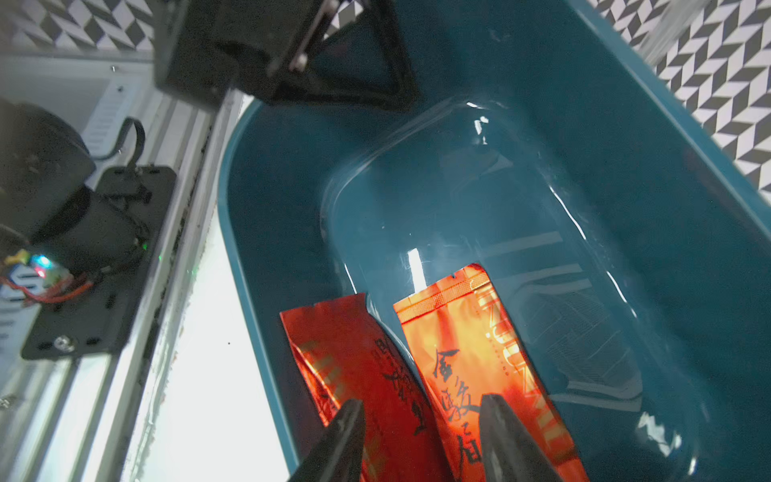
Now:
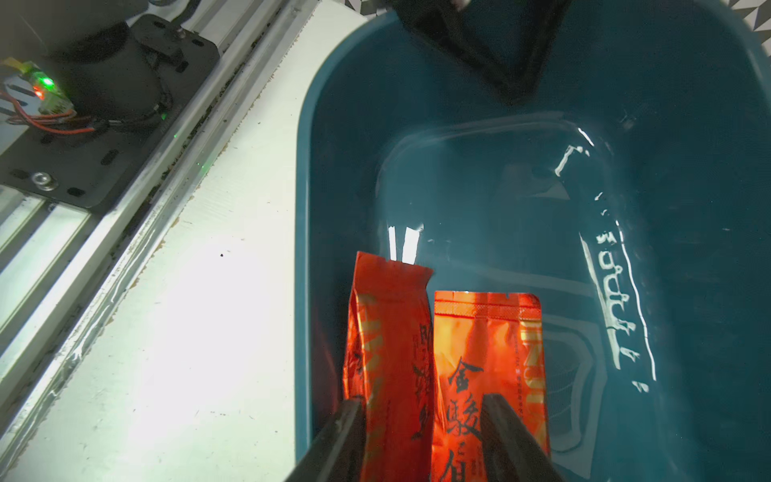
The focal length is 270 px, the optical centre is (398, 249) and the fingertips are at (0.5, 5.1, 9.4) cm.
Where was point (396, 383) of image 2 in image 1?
[372, 395]
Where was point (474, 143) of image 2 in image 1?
[397, 154]
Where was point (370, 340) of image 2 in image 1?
[327, 374]
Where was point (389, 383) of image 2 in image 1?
[364, 399]
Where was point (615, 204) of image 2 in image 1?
[531, 154]
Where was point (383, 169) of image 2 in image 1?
[323, 216]
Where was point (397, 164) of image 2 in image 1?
[335, 204]
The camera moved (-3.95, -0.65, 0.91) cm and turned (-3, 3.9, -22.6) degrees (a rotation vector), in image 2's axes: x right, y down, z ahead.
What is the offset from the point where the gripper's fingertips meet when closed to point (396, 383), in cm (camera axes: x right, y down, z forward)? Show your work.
Same point in image 1: (372, 395)
Lens distortion: small
Without the rotation = (372, 395) rotated by (3, -3.9, 22.6) degrees = (304, 355)
Shift in x = 304 − 396 = -92 px
Pixels from centre = 304 − 398 = -94 px
Depth = (focal length × move right − pixels from centre × move ahead) / shift = (270 × (-3.95) − (-94) × 0.91) / (-92) = (-1066.5 − (-85.54)) / (-92) = -980.96 / (-92) = 10.7 cm
Right of the camera ≈ -0.1 cm
Down from the camera ≈ 4.9 cm
From the fingertips = (right, down, depth) − fingertips = (-0.1, 4.9, 10.7) − (0.5, 5.1, 9.4) = (-0.6, -0.2, 1.3) cm
If I closed now, would that point be between the fingertips? maybe
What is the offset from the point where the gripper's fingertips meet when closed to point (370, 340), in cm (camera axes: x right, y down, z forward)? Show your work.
Same point in image 1: (327, 374)
Lens distortion: small
Without the rotation = (327, 374) rotated by (3, -3.9, 22.6) degrees = (268, 320)
Shift in x = 268 − 370 = -102 px
Pixels from centre = 268 − 398 = -130 px
Depth = (focal length × move right − pixels from centre × move ahead) / shift = (270 × (-3.95) − (-130) × 0.91) / (-102) = (-1066.5 − (-118.3)) / (-102) = -948.2 / (-102) = 9.3 cm
Right of the camera ≈ -1.0 cm
Down from the camera ≈ 2.9 cm
From the fingertips = (right, down, depth) − fingertips = (-1.0, 2.9, 9.3) − (0.5, 5.1, 9.4) = (-1.5, -2.2, -0.1) cm
If I closed now, would that point be between the fingertips? no
